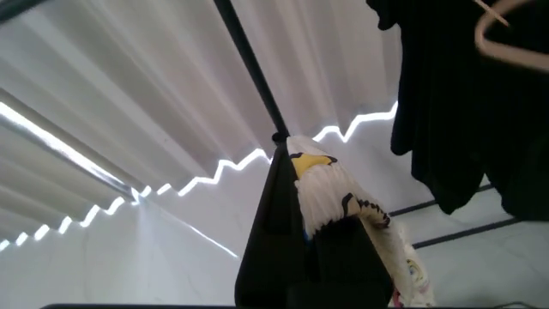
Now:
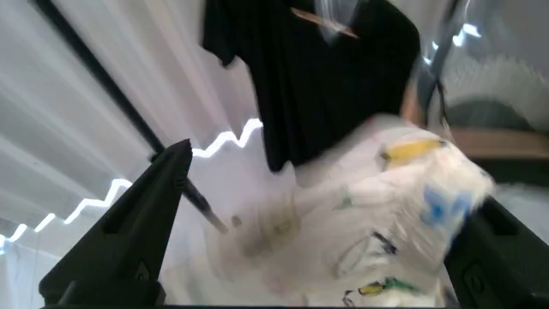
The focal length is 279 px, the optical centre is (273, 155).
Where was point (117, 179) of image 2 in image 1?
[224, 160]
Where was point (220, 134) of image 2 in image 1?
[324, 128]
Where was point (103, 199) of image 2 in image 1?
[212, 177]
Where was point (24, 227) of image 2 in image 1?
[149, 188]
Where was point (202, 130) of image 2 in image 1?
[305, 122]
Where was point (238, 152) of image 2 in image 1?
[339, 149]
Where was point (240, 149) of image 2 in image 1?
[344, 144]
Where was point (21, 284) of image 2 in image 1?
[145, 233]
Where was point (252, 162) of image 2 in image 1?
[354, 162]
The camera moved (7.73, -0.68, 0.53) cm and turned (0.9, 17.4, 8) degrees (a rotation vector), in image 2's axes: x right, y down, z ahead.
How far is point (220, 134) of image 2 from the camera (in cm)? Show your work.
Match in image 1: (324, 128)
Lens distortion: small
Corrected for the turn = (324, 128) rotated by (-0.9, -17.4, -8) degrees = (235, 132)
Disparity in x = 235 - 220 = 15 px
Pixels from centre = 235 - 273 = -38 px
Depth = (focal length * move right - pixels from centre * move ahead) / disparity = (279 * 7.73 - (-38) * 0.53) / 15 = (2156.67 - (-20.14)) / 15 = 2176.81 / 15 = 145.1 cm
